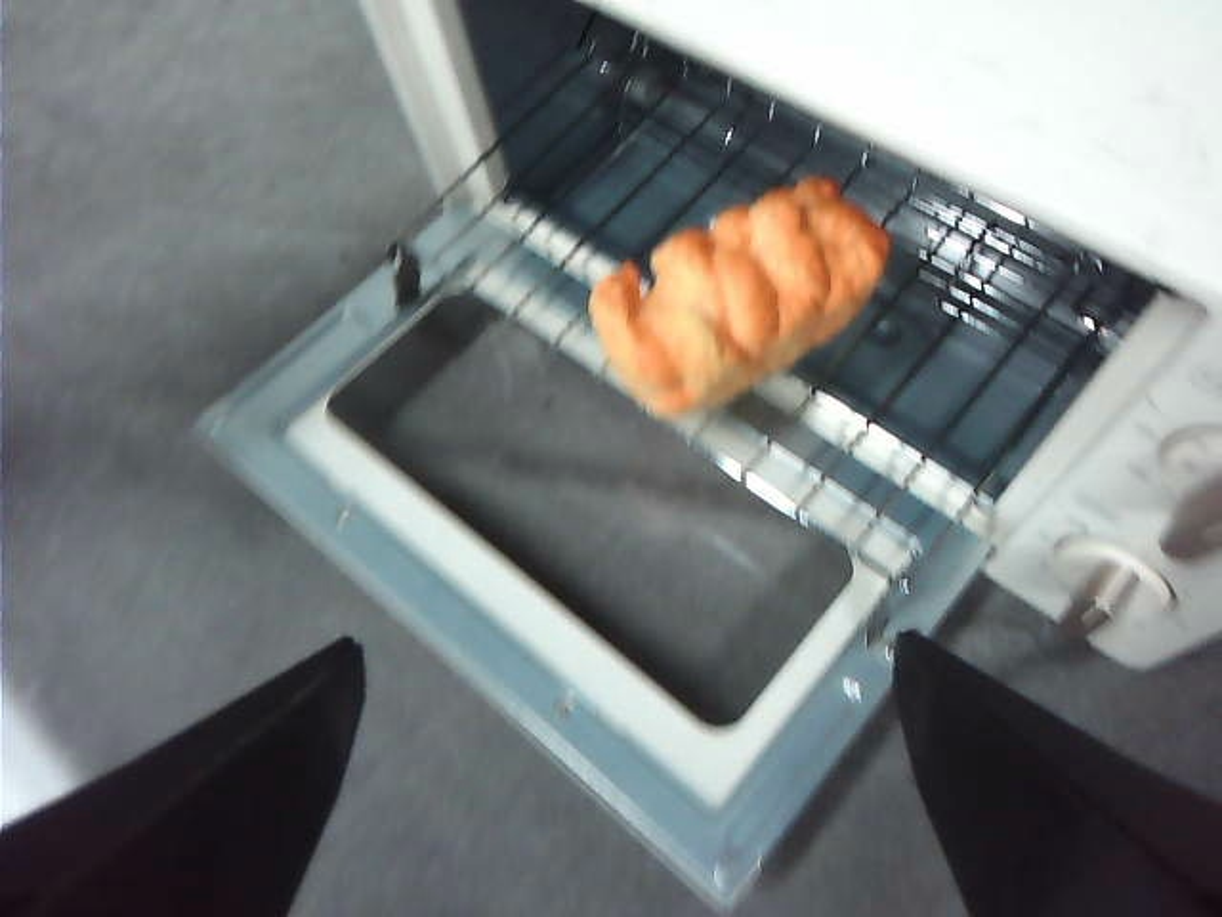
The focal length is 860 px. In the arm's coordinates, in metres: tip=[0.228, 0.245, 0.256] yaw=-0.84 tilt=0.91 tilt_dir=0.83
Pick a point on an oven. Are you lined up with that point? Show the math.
Oven: pixel (676, 597)
Where the gripper would land if it went straight down: (698, 843)
Error right in the picture ≈ -0.005 m
Error up in the picture ≈ 0.099 m
Picture right, in the arm's axes = (cos(yaw), sin(yaw)) = (cos(-0.84), sin(-0.84)) = (0.667, -0.745)
Picture up, in the arm's axes = (-sin(yaw), cos(yaw)) = (0.745, 0.667)
Move = error right × picture right + error up × picture up = -0.005 × (0.667, -0.745) + 0.099 × (0.745, 0.667) = (0.070, 0.070) m
New position = tip + move = (0.228, 0.245) + (0.070, 0.070) = (0.298, 0.315) m
Length of the move = √(0.070² + 0.070²) = 0.099 m
Lined up (within 0.02 m)? 0.099 ≥ 0.02, so no
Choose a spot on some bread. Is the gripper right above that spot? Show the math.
Bread: pixel (753, 291)
Where the gripper would land if it went straight down: (698, 843)
Error right in the picture ≈ 0.029 m
Error up in the picture ≈ 0.155 m
Picture right, in the arm's axes = (cos(yaw), sin(yaw)) = (cos(-0.84), sin(-0.84)) = (0.667, -0.745)
Picture up, in the arm's axes = (-sin(yaw), cos(yaw)) = (0.745, 0.667)
Move = error right × picture right + error up × picture up = 0.029 × (0.667, -0.745) + 0.155 × (0.745, 0.667) = (0.135, 0.082) m
New position = tip + move = (0.228, 0.245) + (0.135, 0.082) = (0.363, 0.327) m
Length of the move = √(0.135² + 0.082²) = 0.158 m
Lined up (within 0.02 m)? 0.158 ≥ 0.02, so no
